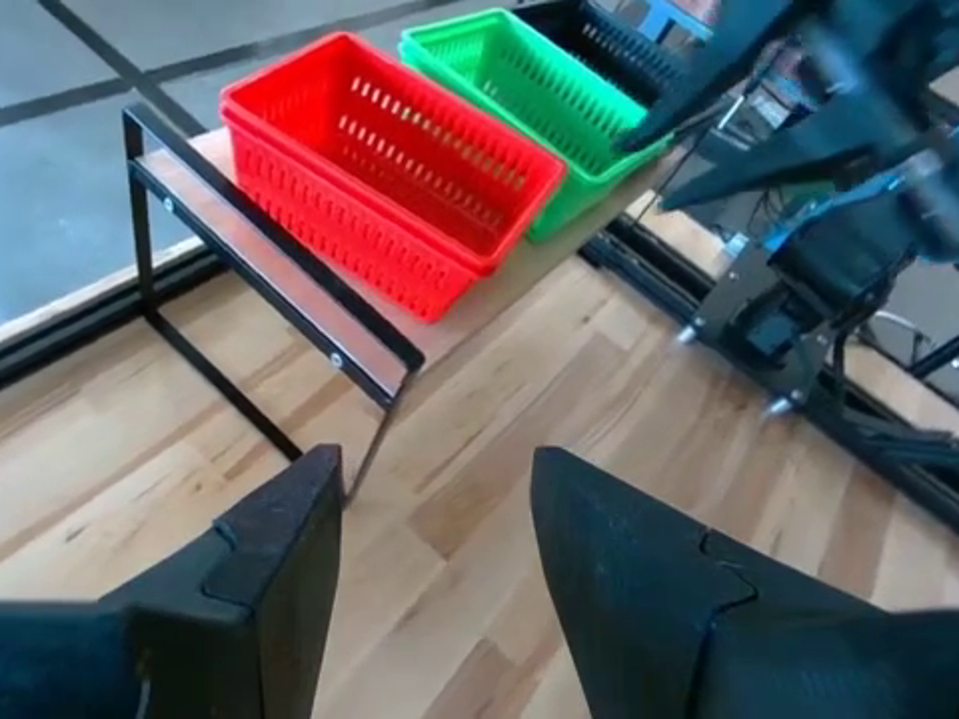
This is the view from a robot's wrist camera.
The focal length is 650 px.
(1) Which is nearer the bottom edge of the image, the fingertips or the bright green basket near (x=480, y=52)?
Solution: The fingertips
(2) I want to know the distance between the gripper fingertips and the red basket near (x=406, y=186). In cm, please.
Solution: Around 29.3 cm
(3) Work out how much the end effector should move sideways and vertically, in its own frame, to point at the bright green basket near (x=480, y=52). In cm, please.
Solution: Right by 5.3 cm and up by 10.8 cm
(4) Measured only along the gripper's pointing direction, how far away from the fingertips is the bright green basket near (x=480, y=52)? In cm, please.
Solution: Around 41.1 cm
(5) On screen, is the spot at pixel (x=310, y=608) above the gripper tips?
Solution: No
